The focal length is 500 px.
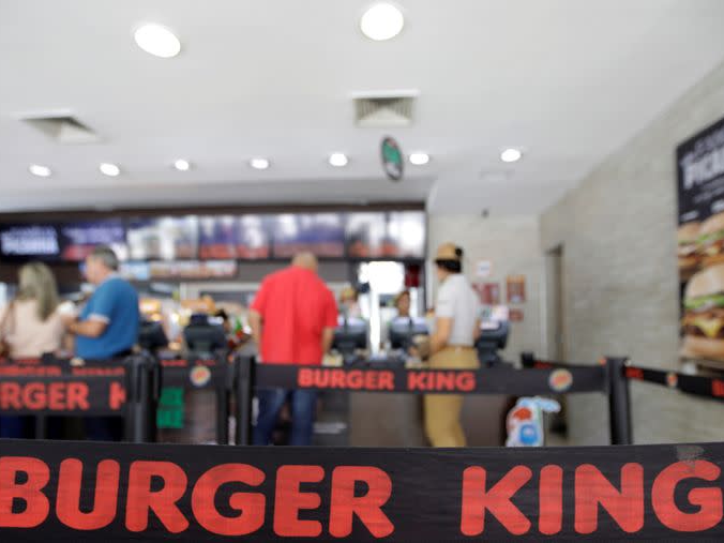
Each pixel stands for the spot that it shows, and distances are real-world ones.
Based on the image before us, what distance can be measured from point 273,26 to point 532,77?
1438 mm

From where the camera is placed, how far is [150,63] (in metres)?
2.61

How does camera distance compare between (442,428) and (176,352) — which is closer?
(442,428)

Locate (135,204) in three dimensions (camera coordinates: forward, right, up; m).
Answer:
(6.18, -2.84, 0.85)

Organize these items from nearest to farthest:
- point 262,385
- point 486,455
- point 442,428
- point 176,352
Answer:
point 486,455 < point 262,385 < point 442,428 < point 176,352

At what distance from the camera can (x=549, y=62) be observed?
2600 mm

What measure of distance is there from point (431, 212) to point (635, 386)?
322cm

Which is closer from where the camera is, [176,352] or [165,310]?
[176,352]

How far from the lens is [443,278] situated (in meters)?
2.86

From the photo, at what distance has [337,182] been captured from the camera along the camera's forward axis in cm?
528

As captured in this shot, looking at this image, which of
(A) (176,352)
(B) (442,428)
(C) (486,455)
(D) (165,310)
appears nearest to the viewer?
(C) (486,455)

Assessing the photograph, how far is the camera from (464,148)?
3.96 m

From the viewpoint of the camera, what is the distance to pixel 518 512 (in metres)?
0.76

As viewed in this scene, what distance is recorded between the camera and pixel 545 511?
0.76 meters

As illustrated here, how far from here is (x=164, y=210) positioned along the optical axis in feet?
20.3

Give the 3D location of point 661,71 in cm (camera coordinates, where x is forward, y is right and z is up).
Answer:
(268, 160, 107)

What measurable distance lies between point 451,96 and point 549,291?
142 inches

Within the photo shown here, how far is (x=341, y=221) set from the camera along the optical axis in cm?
600

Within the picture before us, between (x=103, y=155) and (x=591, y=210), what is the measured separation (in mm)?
4240

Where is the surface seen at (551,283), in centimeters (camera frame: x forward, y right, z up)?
(597, 225, -14)

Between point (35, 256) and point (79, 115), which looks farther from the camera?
point (35, 256)

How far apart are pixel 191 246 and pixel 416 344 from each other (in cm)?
393

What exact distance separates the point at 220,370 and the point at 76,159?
3.14 m
